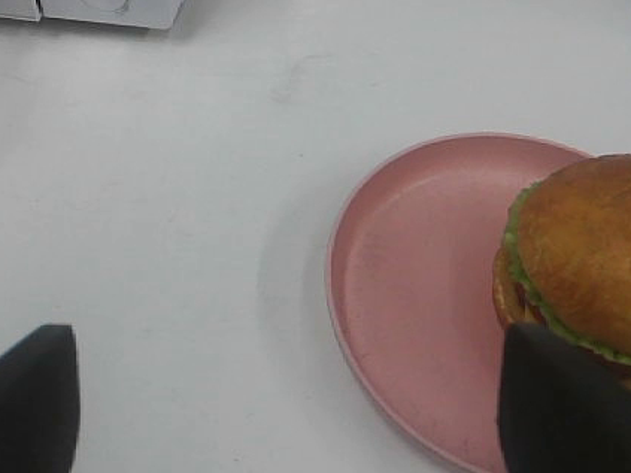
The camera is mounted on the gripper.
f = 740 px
How far away from the fingertips is the burger, in inches? No need to be exact. Leave out the unit. Answer: 9
Could you work out how far sideways the hand must move to line up with the pink plate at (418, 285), in inches? No need to be exact. Answer: 3 to the right
From the tips of the fingers, how far forward along the approach axis is the pink plate, in inches? No need to be exact. Leave out the unit. Answer: 10
